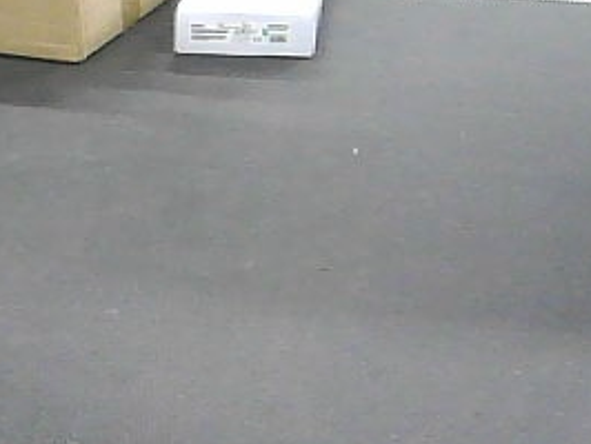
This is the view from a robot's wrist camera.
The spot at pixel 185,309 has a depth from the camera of 0.68 meters.
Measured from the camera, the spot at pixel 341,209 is 0.82 meters away.
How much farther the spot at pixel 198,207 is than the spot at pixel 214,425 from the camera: 0.23 meters.
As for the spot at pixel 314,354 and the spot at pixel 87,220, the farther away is the spot at pixel 87,220.
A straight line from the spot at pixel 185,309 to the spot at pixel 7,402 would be 0.14 meters long.
